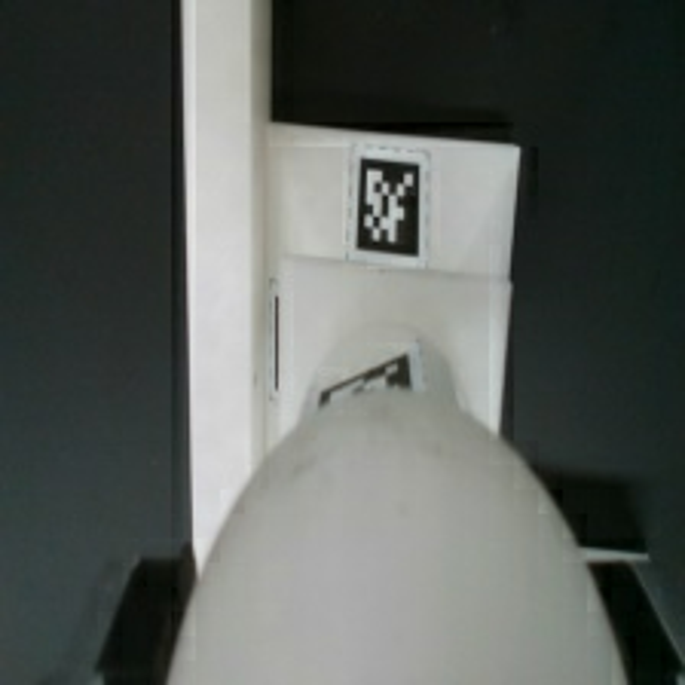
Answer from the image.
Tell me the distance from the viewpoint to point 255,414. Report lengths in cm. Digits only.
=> 16.7
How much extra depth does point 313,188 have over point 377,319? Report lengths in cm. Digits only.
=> 4.7
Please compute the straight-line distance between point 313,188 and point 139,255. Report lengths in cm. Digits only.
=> 7.2
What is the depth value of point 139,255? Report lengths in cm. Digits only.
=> 18.6
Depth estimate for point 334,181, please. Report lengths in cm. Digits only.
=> 16.6
